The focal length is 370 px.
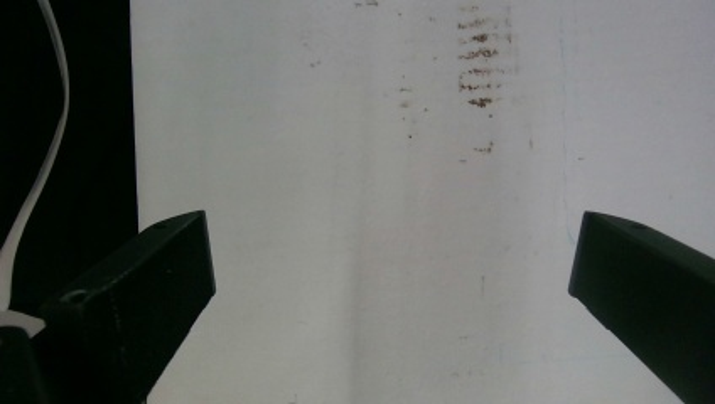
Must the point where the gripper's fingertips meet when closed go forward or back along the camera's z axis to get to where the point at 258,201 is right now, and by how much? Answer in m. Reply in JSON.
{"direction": "forward", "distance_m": 0.137}

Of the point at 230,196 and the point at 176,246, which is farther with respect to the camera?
the point at 230,196

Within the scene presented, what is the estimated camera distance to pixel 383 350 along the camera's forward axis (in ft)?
0.843

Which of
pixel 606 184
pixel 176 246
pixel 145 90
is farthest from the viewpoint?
pixel 606 184

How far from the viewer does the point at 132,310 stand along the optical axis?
0.065 meters

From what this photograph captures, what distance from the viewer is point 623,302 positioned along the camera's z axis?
0.266ft

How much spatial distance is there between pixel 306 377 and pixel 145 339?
0.210 meters

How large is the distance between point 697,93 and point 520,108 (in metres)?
0.133

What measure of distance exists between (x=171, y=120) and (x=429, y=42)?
7.22 inches

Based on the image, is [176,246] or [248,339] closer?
[176,246]

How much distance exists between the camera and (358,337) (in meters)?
0.256

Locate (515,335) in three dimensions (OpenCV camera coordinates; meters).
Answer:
(0.115, 0.096, 0.262)

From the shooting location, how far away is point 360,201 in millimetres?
253

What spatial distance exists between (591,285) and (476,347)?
191 mm

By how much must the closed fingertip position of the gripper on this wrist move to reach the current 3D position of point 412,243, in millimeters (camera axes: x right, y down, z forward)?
(30, 20, 144)

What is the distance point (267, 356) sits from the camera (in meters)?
0.253

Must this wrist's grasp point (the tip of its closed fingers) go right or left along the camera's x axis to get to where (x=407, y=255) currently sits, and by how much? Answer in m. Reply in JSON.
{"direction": "right", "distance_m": 0.027}

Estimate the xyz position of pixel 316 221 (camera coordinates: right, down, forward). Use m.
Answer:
(-0.027, 0.013, 0.252)

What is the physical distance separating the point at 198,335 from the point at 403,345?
14.2 cm

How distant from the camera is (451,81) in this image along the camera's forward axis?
0.254 meters

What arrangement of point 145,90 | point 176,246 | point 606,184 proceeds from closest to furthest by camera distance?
point 176,246
point 145,90
point 606,184

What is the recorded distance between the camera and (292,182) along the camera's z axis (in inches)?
9.85

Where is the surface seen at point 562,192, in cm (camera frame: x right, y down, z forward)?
(14.8, -0.7, 26.1)

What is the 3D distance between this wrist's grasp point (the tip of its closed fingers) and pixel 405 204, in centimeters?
14.5

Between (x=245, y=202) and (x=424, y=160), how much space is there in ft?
0.414

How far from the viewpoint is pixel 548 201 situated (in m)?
0.261

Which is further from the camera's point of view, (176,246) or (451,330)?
(451,330)
